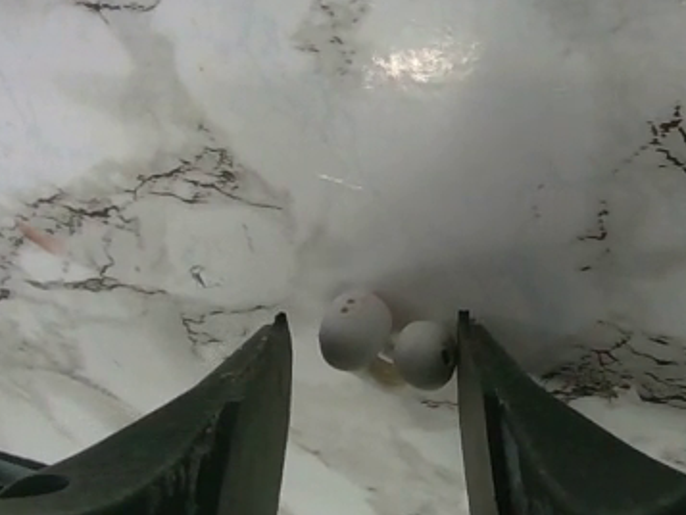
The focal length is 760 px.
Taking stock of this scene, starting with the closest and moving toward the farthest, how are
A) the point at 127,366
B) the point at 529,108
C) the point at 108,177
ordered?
the point at 529,108
the point at 108,177
the point at 127,366

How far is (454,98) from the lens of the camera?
0.411ft

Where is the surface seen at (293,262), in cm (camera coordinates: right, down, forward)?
(-1.0, 0.1, 16.1)

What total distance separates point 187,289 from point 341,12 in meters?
0.081

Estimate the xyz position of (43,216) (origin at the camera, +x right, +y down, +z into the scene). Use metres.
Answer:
(-0.073, -0.010, 0.191)

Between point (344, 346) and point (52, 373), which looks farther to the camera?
point (52, 373)

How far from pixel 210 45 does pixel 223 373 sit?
0.203 ft

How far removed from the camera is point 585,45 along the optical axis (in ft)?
0.365

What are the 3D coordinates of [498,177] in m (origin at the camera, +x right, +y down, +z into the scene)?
(0.027, -0.014, 0.129)

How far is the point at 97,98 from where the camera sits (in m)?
0.163

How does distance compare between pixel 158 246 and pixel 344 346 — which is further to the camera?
pixel 158 246

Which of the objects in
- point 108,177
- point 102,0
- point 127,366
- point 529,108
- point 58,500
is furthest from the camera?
point 127,366

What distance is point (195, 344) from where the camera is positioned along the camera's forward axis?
0.626 feet

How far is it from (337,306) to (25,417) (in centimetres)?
14.1

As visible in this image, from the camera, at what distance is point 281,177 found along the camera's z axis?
151 mm

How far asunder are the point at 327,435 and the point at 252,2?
10.3cm

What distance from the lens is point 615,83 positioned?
0.112 meters

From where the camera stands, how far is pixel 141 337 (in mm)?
199

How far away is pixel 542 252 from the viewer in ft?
0.435

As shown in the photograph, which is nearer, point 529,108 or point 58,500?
point 58,500

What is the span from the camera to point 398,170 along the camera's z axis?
0.138 m

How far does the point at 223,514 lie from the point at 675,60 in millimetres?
88

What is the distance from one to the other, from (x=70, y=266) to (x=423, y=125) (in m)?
0.109
